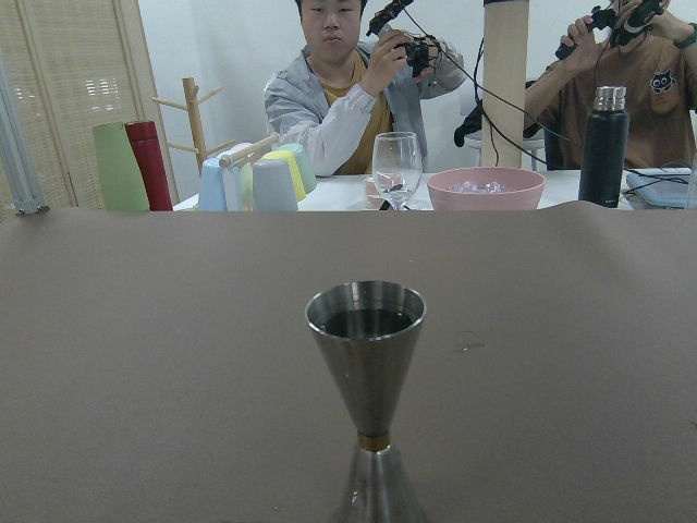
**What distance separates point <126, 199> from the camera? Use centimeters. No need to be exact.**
86 cm or so.

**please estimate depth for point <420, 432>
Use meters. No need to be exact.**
0.30 m or so.

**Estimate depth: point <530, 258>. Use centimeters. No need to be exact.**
Estimated at 52 cm.

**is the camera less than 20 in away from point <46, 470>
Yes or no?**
yes

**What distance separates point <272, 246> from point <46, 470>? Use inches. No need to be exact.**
I'd say 14 in.

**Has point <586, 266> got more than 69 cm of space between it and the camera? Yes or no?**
no

